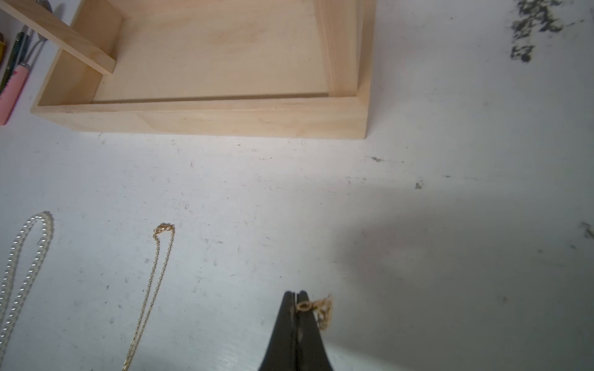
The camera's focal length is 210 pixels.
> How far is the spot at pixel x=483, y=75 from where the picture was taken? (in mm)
134 mm
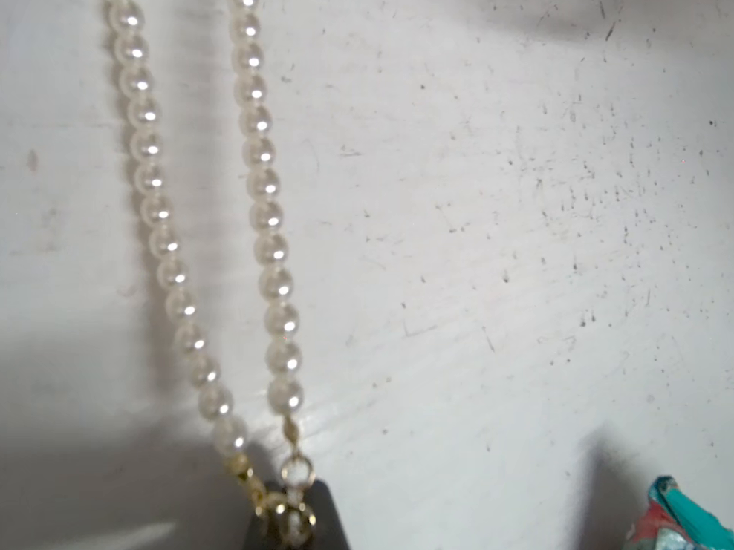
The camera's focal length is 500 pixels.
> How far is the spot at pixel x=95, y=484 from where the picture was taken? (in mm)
78 mm
